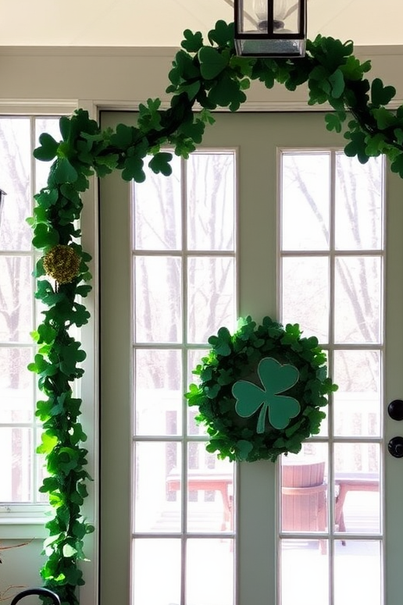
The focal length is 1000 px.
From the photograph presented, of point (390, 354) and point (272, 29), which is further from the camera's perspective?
point (390, 354)

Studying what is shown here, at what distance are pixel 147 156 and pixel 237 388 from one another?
1.01 metres

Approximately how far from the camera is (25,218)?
4.13 m

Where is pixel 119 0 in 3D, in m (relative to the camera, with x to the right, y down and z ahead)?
(-0.32, -1.19, 4.03)

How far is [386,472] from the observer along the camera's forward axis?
4004 mm

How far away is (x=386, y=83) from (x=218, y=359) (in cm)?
128

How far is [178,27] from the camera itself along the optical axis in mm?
4040

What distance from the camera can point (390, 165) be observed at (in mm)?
3692

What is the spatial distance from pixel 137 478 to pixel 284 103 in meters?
1.63

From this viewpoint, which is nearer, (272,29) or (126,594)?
(272,29)

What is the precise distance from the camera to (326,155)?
4.09 metres

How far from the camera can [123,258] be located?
411 centimetres

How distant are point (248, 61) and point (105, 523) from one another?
192 centimetres

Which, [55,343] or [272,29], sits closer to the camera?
[272,29]

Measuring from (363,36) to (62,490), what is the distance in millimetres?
2136

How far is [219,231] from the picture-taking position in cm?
412

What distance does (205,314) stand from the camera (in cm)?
411

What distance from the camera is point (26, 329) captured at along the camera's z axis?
4132 millimetres

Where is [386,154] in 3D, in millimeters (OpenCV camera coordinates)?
(641, -514, 3472)

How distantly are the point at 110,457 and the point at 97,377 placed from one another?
1.09 ft

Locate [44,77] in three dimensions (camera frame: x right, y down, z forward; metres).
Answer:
(-0.62, -0.89, 4.07)
